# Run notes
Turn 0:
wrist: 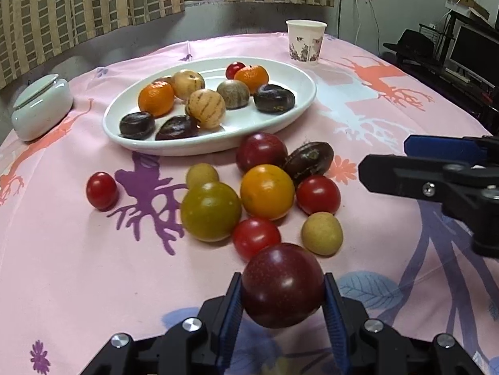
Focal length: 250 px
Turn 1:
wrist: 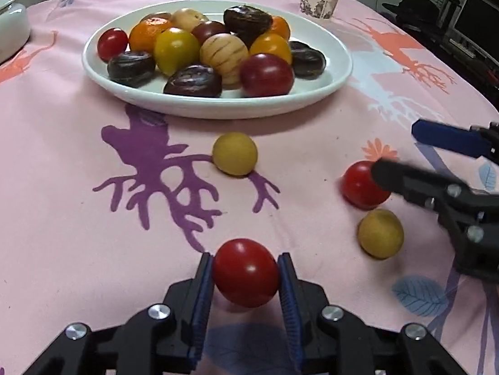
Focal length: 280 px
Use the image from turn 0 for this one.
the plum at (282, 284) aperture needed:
3.5 centimetres
